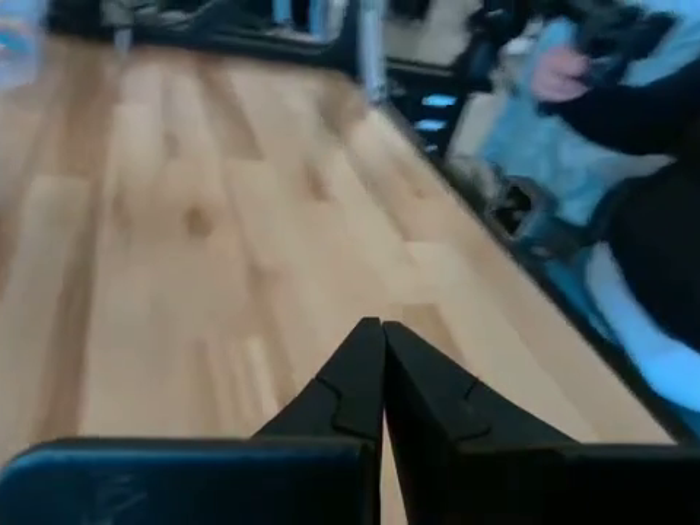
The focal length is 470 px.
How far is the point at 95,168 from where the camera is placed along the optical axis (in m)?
0.354

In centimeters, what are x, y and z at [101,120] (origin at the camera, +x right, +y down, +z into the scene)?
(-22.0, -12.6, 41.0)

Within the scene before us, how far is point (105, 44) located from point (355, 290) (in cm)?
46.8

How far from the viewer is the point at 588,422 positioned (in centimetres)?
28.3

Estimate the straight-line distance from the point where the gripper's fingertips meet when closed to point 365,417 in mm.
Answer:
46

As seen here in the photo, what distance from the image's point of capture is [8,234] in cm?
27.8

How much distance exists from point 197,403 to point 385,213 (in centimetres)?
23.9

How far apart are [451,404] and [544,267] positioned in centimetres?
35.8

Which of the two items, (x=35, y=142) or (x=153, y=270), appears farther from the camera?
(x=35, y=142)

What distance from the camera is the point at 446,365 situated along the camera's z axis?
8.1 centimetres

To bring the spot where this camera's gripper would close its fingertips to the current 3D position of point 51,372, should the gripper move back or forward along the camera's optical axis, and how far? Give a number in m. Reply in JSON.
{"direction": "forward", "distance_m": 0.108}

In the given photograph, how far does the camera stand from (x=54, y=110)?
0.405 meters

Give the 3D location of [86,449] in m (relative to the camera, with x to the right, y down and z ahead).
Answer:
(-0.020, 0.014, 0.035)

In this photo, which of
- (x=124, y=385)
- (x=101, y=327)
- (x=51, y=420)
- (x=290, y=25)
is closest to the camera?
(x=51, y=420)

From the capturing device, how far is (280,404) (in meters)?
0.238

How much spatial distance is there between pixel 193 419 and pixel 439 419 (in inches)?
7.28

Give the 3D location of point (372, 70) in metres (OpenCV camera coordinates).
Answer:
(0.031, -0.262, 0.647)

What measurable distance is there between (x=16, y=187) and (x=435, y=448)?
0.354m

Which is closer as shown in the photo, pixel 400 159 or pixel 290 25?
pixel 400 159

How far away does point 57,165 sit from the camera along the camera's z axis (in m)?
0.344

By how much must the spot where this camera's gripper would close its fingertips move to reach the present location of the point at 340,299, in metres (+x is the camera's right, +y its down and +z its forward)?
(-0.013, 0.004, 0.201)

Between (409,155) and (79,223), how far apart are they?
337 millimetres

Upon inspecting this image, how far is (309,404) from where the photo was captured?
0.221 feet

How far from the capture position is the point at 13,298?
0.802ft

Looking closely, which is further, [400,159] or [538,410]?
[400,159]

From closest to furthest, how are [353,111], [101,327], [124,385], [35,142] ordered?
1. [124,385]
2. [101,327]
3. [35,142]
4. [353,111]

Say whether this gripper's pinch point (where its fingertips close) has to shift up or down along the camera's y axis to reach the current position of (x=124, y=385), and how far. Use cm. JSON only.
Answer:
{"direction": "down", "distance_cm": 3.9}
